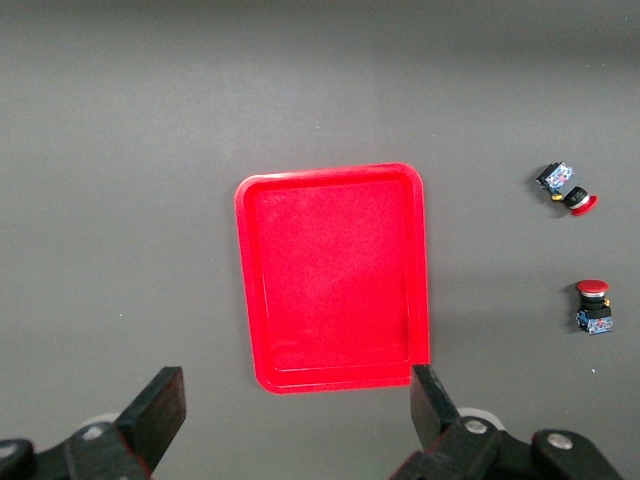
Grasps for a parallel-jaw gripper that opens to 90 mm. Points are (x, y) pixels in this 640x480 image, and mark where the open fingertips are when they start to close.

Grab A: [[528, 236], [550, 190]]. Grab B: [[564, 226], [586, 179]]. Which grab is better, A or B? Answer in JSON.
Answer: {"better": "B", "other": "finger_hits_object"}

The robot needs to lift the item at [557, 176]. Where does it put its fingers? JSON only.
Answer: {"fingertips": [[546, 206], [575, 178]]}

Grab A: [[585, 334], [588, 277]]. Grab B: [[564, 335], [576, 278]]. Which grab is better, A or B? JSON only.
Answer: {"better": "A", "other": "slips"}

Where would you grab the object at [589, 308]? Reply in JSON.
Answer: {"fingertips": [[571, 308], [610, 303]]}

